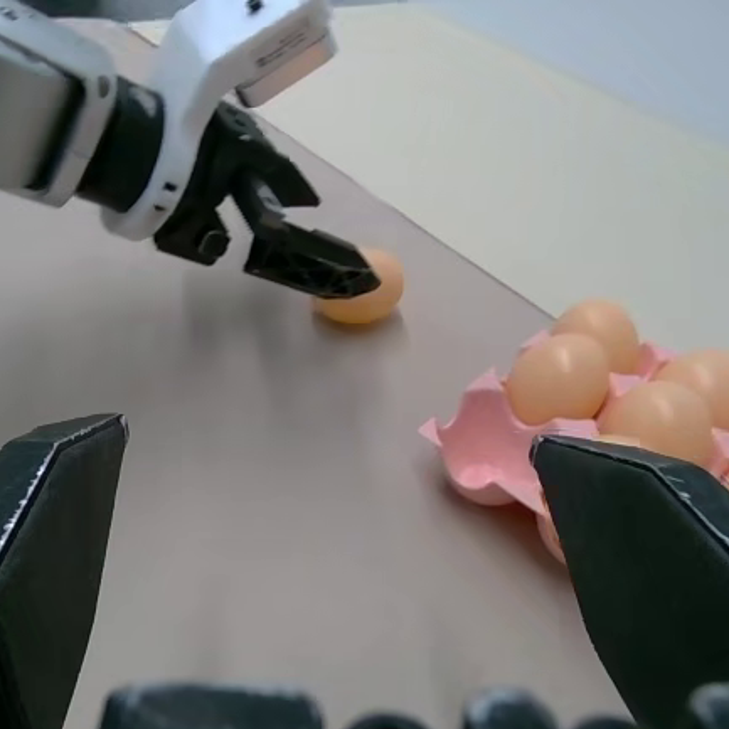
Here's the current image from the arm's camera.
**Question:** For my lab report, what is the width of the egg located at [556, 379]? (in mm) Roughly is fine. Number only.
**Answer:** 42

